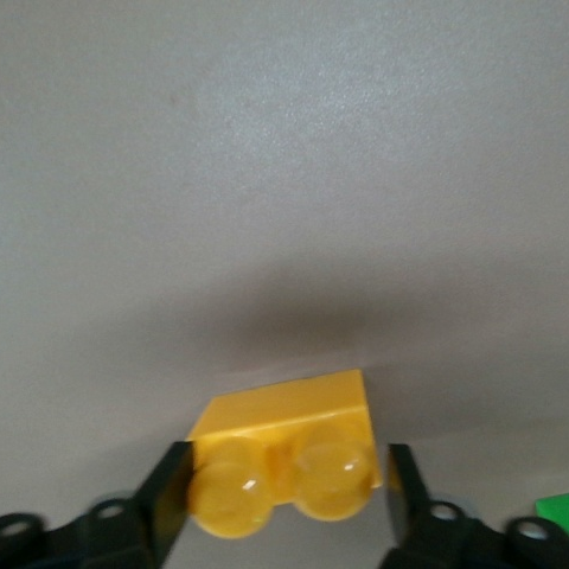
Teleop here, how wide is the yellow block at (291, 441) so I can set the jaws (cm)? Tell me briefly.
The yellow block at (291, 441) has a width of 5.6 cm.
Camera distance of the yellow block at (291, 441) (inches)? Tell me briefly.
From the viewpoint of this photo, the yellow block at (291, 441) is 5.8 in away.
